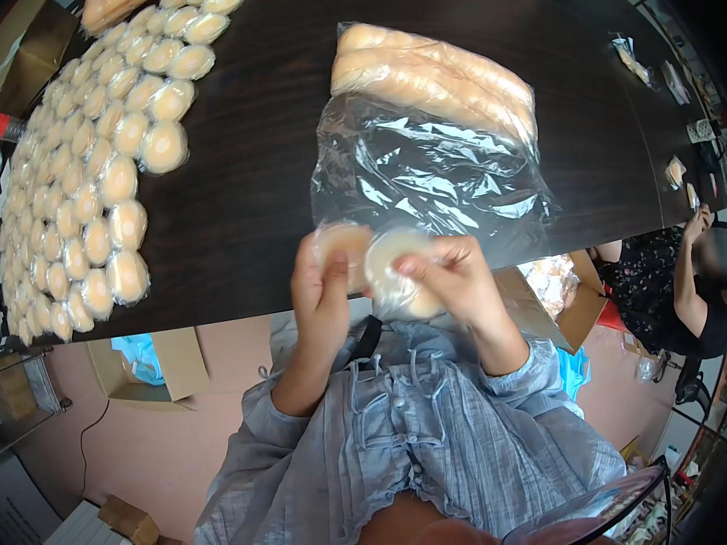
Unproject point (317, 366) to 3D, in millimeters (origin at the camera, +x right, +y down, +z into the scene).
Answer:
(-43, 90, 253)

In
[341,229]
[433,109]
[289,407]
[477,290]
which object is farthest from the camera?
[433,109]

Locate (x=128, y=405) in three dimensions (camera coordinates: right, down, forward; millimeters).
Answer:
(-1365, 790, 1060)

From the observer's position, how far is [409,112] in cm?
30.7

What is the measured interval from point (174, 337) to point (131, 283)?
772 millimetres

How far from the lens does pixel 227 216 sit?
0.30m

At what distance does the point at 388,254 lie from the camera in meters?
0.21

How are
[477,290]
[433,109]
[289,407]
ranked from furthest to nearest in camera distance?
[433,109] > [289,407] > [477,290]

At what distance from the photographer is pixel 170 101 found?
0.25 metres

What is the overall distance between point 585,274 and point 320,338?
1.04 meters

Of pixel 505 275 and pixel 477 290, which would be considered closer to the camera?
pixel 477 290

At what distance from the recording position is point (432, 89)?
0.907 ft

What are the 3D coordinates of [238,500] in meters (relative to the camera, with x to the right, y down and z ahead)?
(-0.105, 0.201, 0.165)

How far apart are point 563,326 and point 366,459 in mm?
955

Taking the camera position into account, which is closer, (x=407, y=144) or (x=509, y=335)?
(x=509, y=335)

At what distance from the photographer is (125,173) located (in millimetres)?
254

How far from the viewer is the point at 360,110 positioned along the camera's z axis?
0.30 metres

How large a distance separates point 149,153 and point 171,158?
0.04 m

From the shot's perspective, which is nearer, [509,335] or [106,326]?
[509,335]

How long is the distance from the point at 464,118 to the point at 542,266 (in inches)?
27.58

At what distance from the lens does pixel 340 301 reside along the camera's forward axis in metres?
0.24

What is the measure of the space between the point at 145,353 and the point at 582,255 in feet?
6.07

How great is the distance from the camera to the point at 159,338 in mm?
821
